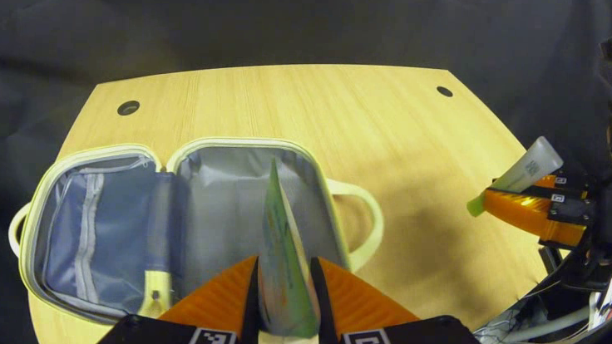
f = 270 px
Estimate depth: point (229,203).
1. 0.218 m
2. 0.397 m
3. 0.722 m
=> 2. 0.397 m
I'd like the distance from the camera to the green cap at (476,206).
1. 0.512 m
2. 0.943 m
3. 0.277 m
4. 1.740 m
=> 3. 0.277 m
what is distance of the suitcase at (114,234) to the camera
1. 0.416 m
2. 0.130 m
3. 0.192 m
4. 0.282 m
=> 4. 0.282 m
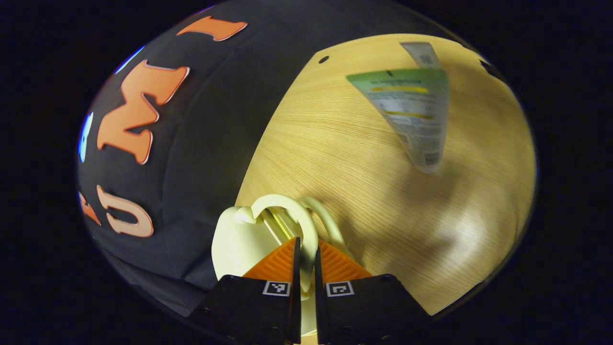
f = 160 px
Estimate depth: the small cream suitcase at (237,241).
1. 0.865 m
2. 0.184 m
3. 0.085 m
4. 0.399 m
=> 2. 0.184 m
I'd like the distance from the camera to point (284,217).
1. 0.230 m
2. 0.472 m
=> 1. 0.230 m
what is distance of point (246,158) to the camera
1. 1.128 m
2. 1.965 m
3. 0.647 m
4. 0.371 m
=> 3. 0.647 m
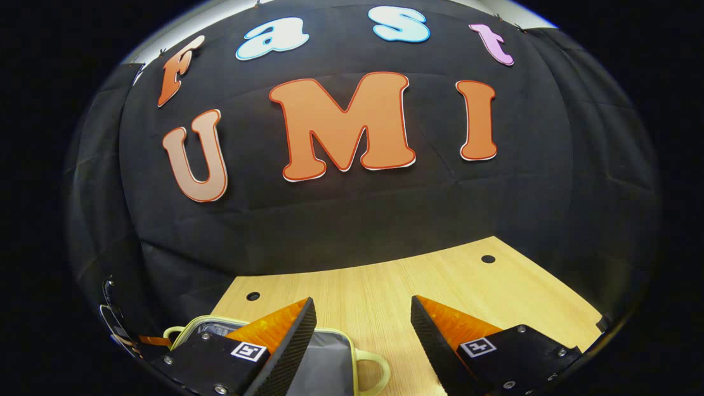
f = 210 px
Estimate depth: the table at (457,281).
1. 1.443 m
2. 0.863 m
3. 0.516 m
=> 3. 0.516 m
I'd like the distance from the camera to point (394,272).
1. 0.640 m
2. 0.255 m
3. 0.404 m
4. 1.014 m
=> 1. 0.640 m
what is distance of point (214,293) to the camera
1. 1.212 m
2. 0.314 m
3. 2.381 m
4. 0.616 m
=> 4. 0.616 m
